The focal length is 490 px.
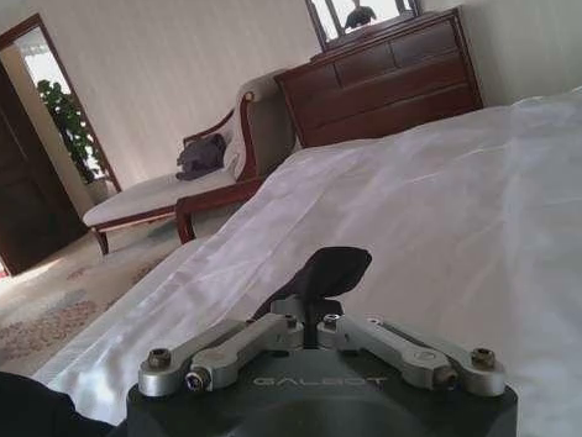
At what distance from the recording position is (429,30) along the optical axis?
2.684 meters

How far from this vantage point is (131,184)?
4510 mm

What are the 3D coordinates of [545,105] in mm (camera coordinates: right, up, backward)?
(638, 284, -1209)

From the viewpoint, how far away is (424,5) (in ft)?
10.062

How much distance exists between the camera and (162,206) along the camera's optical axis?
351.7cm

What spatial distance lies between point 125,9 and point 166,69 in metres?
0.575

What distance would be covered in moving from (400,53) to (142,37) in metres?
2.196

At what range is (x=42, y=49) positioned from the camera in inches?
173.90

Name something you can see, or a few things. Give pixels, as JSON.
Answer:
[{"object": "black tuft", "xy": [333, 266]}]

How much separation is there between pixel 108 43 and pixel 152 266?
2.050 m

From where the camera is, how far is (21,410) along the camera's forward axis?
0.342 m

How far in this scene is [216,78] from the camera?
3775 millimetres

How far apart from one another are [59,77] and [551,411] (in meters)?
5.009

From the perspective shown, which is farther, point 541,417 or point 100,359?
point 100,359

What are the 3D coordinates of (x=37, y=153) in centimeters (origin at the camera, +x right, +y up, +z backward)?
(-257.6, 65.9, -481.5)

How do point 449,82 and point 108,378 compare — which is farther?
point 449,82

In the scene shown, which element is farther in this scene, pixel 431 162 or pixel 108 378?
pixel 431 162

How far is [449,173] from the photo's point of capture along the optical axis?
3.065ft
